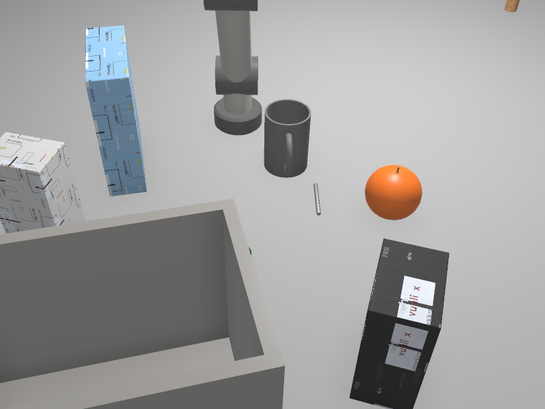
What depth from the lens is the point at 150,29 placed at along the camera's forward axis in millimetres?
1350

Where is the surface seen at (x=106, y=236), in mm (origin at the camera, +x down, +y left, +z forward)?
(31, 161, 586)

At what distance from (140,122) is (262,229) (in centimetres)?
34.9

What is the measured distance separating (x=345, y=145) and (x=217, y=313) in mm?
452

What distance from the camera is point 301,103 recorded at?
956 mm

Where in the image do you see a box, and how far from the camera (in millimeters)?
(36, 184), 735 millimeters

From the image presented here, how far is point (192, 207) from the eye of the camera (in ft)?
1.97

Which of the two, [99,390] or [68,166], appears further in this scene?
[68,166]

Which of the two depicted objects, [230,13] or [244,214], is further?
[244,214]

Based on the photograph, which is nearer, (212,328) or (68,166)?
(212,328)

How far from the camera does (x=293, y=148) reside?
94.2 centimetres

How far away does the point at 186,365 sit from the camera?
0.72 metres

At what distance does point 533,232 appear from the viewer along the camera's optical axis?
2.952 feet

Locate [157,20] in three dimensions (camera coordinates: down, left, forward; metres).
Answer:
(-0.423, 0.264, 1.385)

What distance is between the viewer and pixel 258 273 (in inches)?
32.66

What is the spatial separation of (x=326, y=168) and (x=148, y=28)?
2.005ft

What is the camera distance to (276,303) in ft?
2.60

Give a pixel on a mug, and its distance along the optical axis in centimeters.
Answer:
(286,138), 91.2 centimeters

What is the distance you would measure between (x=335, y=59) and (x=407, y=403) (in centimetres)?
79.9
